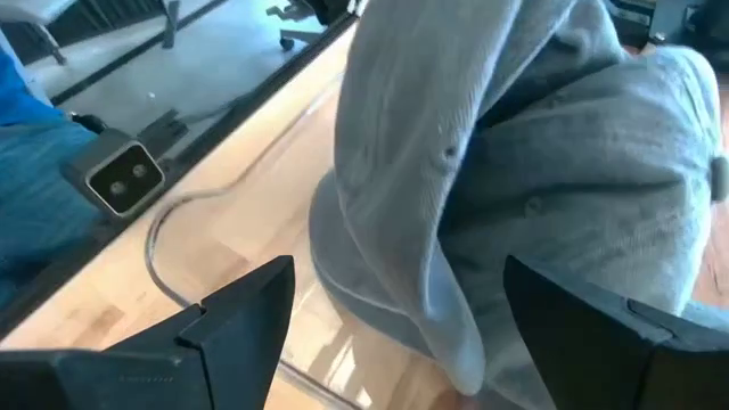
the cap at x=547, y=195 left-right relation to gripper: right
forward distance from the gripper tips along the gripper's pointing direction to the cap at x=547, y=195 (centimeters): 2.7
